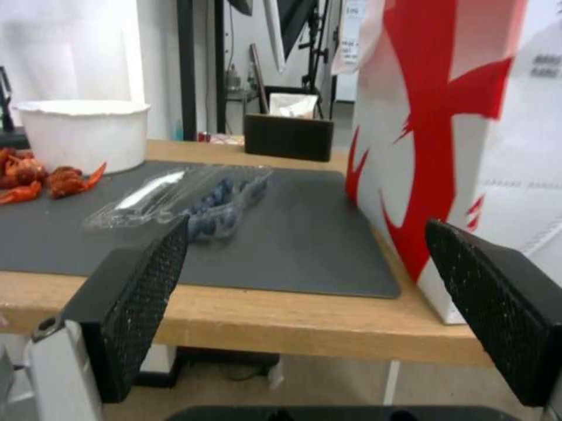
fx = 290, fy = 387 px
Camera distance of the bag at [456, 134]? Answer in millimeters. 213 mm.
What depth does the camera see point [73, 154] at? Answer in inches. 19.4 in.
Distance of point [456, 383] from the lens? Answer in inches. 50.2 in.
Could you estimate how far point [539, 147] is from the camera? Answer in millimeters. 187 mm.
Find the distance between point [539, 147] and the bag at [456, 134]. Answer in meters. 0.049 m.
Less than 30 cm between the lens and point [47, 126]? No.
